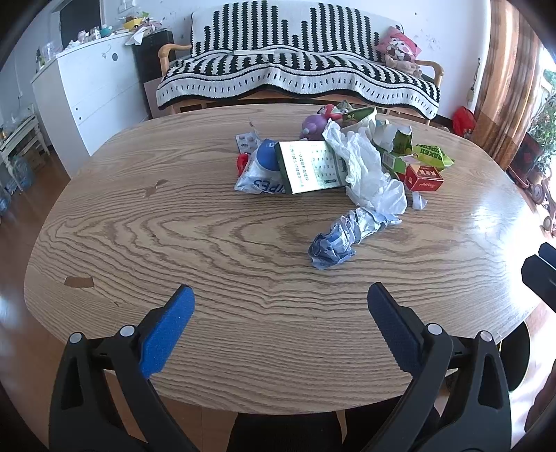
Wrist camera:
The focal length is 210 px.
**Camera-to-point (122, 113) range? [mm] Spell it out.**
One thousand four millimetres

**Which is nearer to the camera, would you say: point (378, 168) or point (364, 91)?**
Point (378, 168)

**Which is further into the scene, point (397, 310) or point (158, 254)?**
Point (158, 254)

